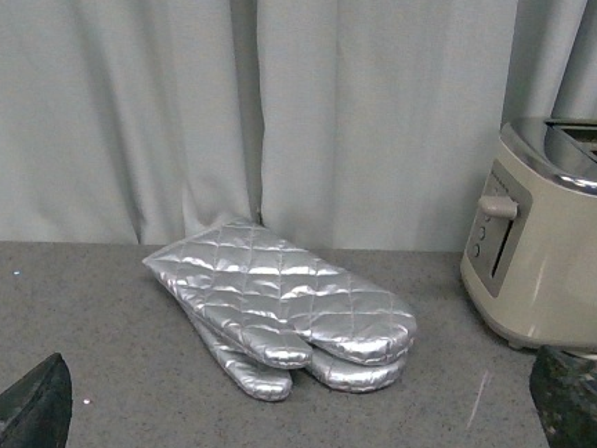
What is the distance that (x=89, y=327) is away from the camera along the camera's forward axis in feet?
1.735

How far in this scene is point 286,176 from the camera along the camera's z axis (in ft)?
2.058

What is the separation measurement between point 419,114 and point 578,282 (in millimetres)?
239

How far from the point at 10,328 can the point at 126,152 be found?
0.765 feet

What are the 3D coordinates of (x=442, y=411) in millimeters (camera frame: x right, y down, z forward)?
(123, 161, 476)

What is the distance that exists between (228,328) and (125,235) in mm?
251

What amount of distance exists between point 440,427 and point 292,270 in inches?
8.42

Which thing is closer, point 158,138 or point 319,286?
point 319,286

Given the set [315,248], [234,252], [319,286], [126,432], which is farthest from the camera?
[315,248]

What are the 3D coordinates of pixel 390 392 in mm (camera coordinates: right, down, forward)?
(81, 150, 491)

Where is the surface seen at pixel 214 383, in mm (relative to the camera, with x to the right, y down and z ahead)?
(-75, 142, 478)

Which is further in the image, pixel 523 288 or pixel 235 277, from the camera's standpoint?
pixel 235 277

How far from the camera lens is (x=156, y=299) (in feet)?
1.900

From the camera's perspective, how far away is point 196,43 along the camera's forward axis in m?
0.551

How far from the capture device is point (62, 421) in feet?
0.290

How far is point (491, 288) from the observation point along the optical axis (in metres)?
0.558

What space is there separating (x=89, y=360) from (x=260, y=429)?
17.5 centimetres

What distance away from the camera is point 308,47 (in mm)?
556

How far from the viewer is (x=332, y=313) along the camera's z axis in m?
0.517

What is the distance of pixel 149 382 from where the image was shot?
0.471 m

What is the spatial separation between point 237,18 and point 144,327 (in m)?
0.324

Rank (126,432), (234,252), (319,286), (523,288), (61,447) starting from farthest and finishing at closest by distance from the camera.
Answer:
(234,252)
(319,286)
(523,288)
(126,432)
(61,447)

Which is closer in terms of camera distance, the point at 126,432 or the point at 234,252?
the point at 126,432
